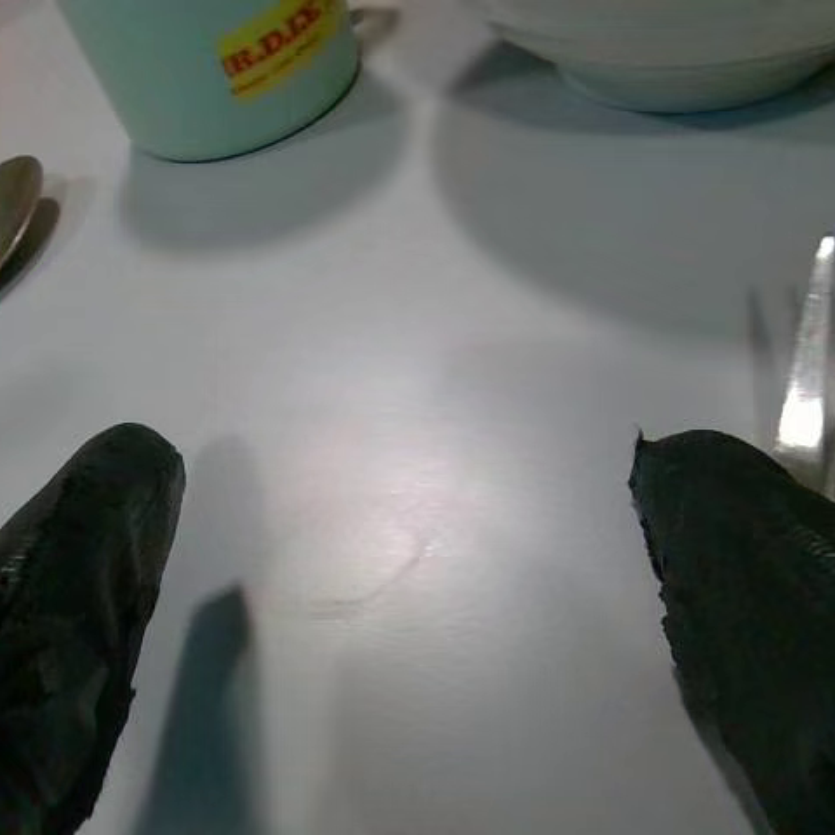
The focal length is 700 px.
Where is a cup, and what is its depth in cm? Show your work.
Pixel: (207, 79)
Edges: (100, 80), (352, 80)
Size in the image = 352 − 100 = 252 px
Real size ≈ 6.8 cm
Distance = focal length × real size / size in the image = 700 × 6.8 / 252 = 18.9 cm
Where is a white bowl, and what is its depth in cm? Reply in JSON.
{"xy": [663, 56], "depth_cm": 12.8}
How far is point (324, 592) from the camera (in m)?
0.11
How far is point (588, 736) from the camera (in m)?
0.09
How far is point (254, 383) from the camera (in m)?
0.14
